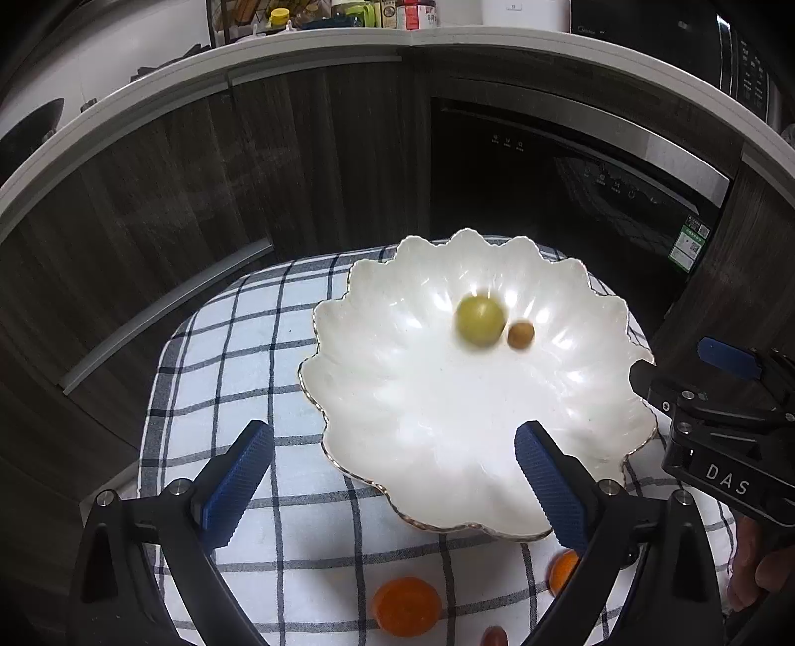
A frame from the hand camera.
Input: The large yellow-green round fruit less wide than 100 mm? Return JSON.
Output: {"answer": true}
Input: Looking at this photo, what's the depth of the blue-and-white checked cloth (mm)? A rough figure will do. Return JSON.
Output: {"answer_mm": 176}
